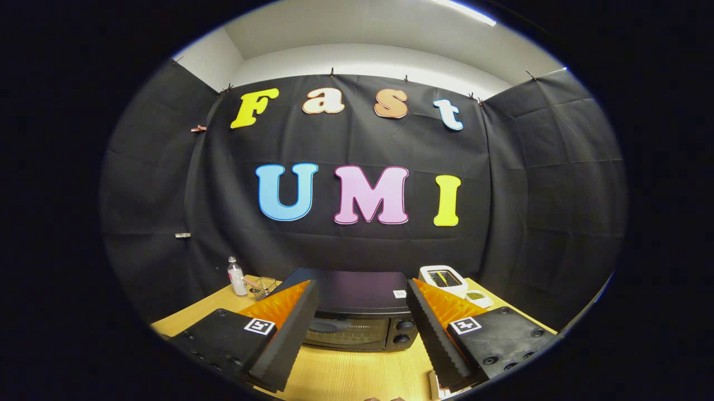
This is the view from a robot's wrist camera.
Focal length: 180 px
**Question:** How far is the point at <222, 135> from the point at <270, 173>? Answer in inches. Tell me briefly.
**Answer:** It's about 19.0 inches.

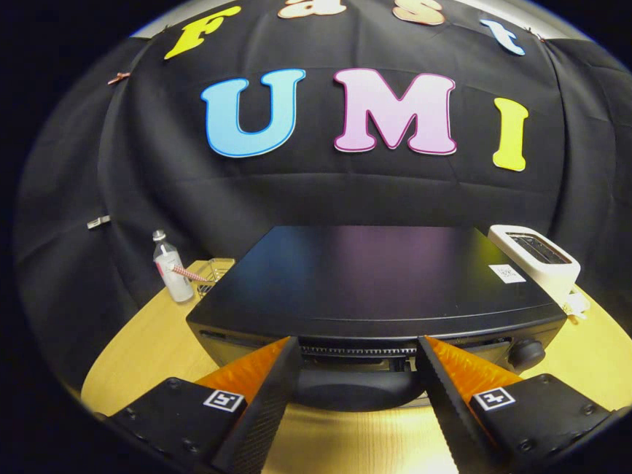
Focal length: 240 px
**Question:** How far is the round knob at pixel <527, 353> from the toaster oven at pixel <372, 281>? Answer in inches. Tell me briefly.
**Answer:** It's about 6.2 inches.

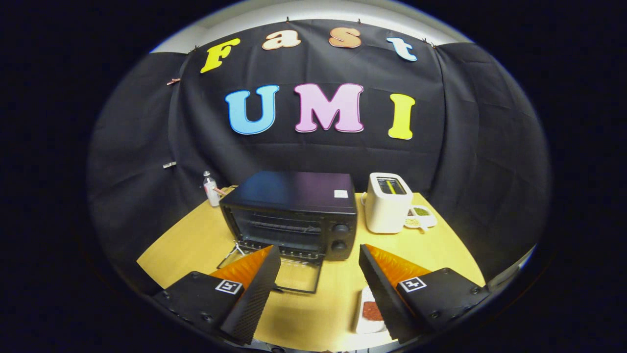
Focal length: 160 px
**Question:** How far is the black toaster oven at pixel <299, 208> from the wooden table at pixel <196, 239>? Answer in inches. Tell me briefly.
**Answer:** It's about 17.8 inches.

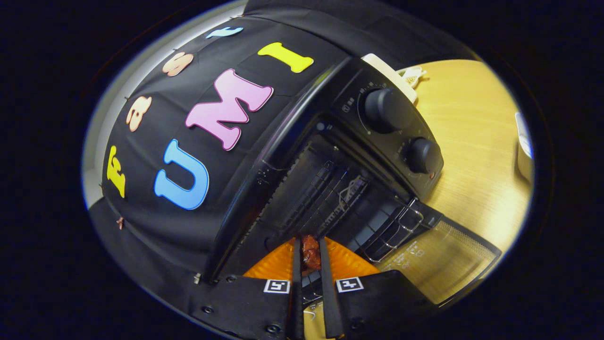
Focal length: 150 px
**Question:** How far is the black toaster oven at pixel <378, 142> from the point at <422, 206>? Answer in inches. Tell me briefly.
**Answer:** It's about 3.8 inches.

